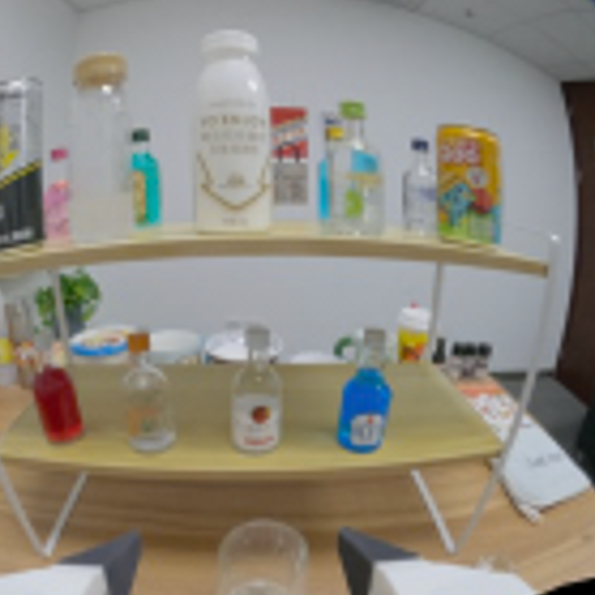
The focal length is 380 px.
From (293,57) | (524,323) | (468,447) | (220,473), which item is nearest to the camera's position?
(220,473)

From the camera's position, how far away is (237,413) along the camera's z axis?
0.889 feet

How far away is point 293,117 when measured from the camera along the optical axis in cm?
189.0

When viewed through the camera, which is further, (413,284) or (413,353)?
(413,284)

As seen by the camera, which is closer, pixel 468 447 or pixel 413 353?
pixel 468 447

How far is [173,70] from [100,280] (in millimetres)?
1309

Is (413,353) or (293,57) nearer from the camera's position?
(413,353)

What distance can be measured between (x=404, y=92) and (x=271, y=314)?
159.6 centimetres

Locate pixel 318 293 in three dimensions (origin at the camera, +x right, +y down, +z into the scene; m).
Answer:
(0.125, -0.028, 2.145)

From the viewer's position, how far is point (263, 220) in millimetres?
236

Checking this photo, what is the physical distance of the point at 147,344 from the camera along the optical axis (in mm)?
257

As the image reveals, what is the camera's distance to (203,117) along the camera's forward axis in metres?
0.212

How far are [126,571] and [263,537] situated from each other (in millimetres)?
175

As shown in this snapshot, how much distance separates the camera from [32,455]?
23.6cm

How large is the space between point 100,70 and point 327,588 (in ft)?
1.613

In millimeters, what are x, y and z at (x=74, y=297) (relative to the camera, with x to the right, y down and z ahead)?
(-863, -26, 1286)

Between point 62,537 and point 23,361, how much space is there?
1.478 ft

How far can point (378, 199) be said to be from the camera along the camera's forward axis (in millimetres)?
244

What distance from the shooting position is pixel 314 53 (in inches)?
71.23

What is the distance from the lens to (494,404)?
0.683 m

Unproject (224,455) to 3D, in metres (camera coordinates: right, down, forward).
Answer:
(-0.055, 0.124, 0.271)

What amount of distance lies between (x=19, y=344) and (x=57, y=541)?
0.477 meters

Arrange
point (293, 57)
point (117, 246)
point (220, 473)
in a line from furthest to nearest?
point (293, 57)
point (220, 473)
point (117, 246)
